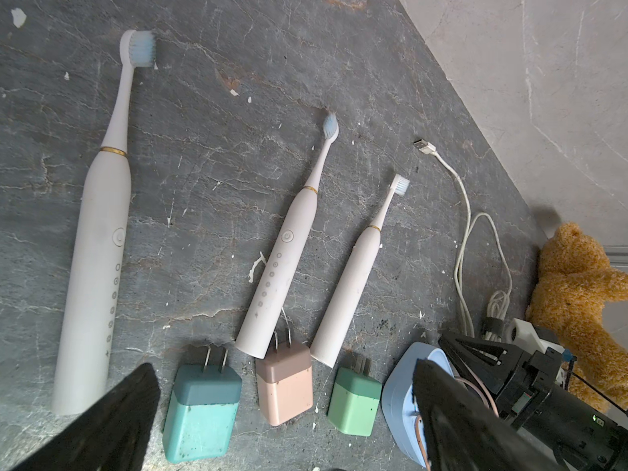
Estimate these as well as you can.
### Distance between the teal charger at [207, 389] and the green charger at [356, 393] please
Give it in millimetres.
Approx. 139 mm

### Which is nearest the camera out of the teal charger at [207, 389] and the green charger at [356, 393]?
The teal charger

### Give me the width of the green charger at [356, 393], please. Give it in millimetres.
Approx. 44 mm

